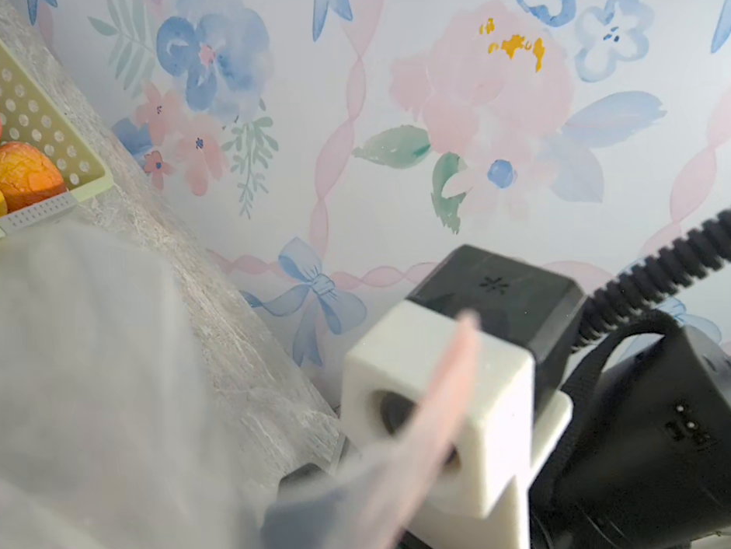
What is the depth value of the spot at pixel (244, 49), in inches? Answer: 25.0
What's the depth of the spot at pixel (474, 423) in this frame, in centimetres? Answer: 9.0
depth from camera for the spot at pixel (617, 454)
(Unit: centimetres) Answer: 18.1
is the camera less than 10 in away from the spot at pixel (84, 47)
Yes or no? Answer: no
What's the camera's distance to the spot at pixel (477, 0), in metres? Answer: 0.594
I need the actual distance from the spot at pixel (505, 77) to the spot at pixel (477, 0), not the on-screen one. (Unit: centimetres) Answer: 7.8
